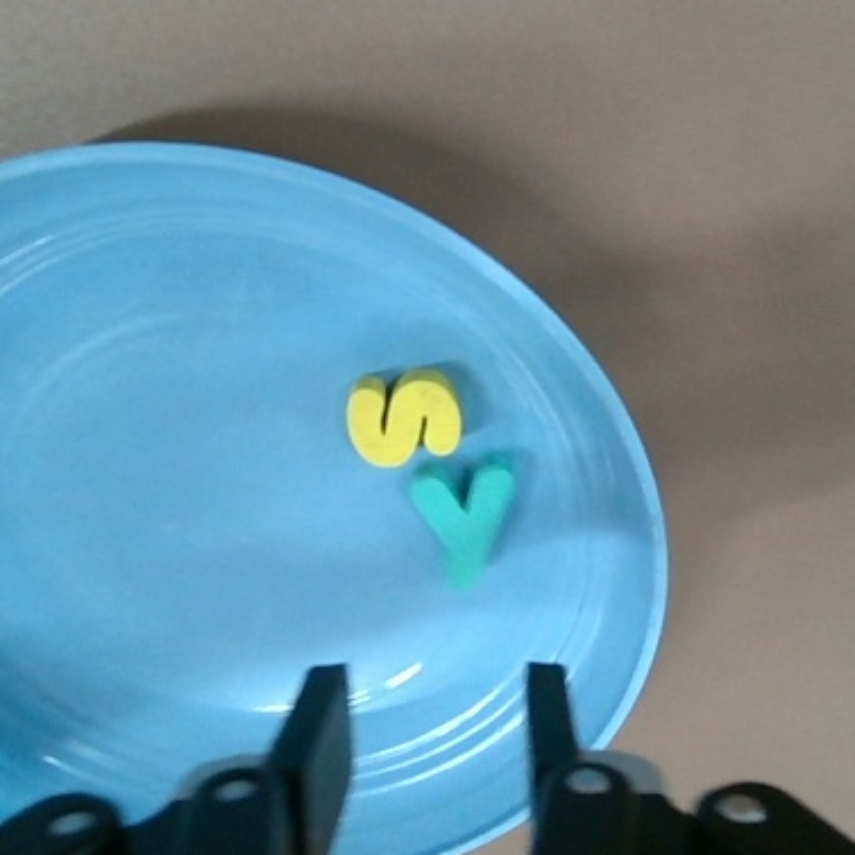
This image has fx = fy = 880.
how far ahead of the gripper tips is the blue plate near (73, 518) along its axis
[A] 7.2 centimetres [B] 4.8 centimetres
[B] 4.8 centimetres
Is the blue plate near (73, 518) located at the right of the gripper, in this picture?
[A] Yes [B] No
[B] No
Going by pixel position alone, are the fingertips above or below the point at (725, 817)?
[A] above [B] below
[A] above
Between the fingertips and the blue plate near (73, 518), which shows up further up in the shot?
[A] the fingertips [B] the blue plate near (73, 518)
[B] the blue plate near (73, 518)
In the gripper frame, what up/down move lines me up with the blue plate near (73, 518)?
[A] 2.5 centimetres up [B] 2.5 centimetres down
[A] 2.5 centimetres up
